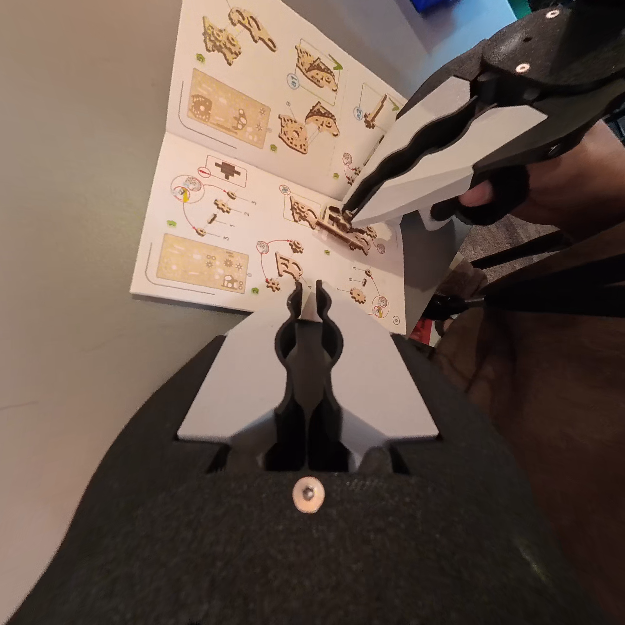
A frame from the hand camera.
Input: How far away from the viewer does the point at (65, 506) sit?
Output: roughly 9.8 centimetres
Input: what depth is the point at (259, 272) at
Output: roughly 14.8 centimetres
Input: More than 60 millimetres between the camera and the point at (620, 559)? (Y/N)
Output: Y
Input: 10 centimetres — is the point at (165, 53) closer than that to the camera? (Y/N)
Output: N
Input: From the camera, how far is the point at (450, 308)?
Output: roughly 26.6 centimetres
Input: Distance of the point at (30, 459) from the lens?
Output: roughly 9.5 centimetres
